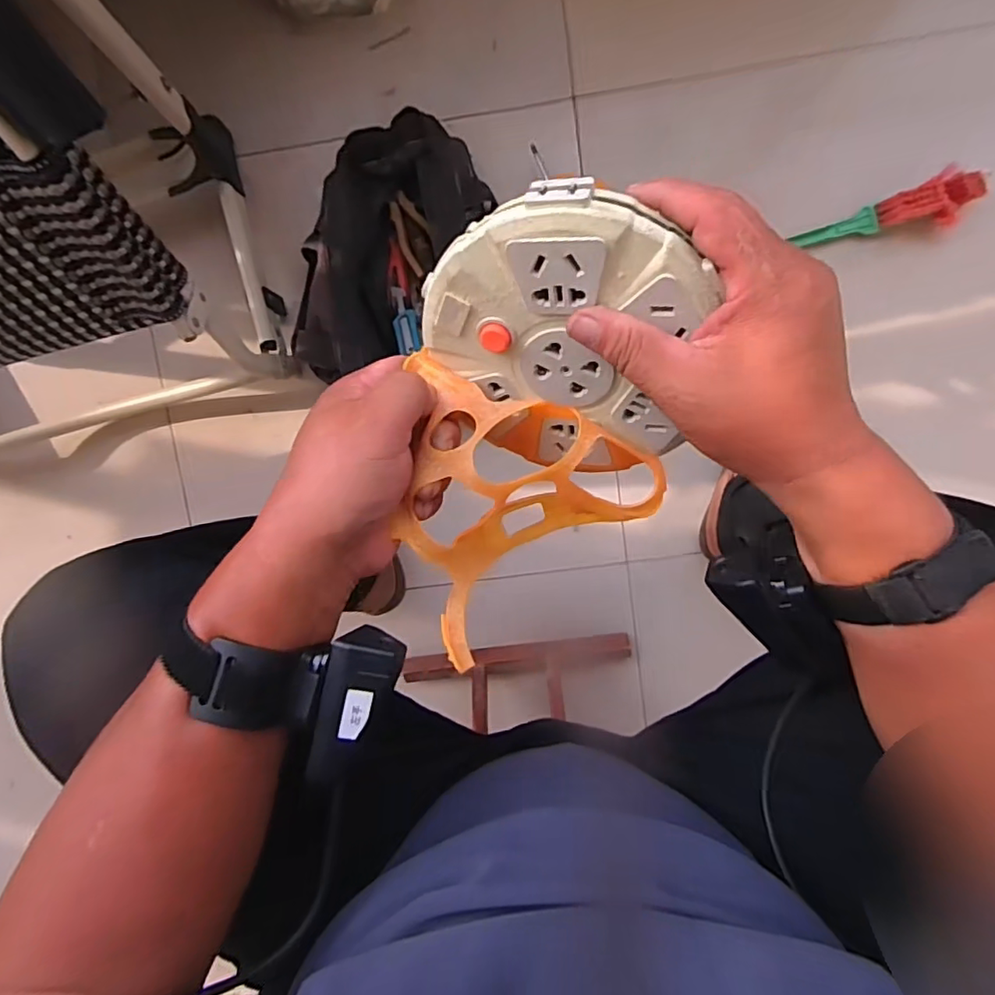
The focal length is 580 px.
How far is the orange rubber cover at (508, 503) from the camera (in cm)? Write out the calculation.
Edge pixels: (461, 376), (461, 674)
Real span ≈ 16.6 cm
Apparent span = 674 − 376 = 298 px
Depth = focal length × real span ÷ apparent span = 580 × 16.6 ÷ 298 = 32.3 cm
